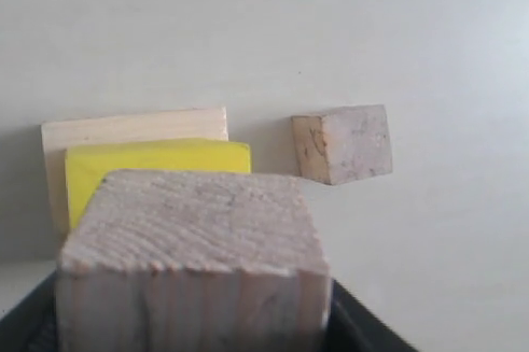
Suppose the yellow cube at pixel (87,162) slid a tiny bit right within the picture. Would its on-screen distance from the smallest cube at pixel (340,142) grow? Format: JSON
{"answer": "no"}
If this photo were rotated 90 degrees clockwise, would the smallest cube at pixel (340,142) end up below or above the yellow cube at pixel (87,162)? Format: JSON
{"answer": "below"}
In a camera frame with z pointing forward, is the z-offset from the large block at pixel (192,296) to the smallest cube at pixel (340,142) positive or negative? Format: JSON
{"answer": "positive"}
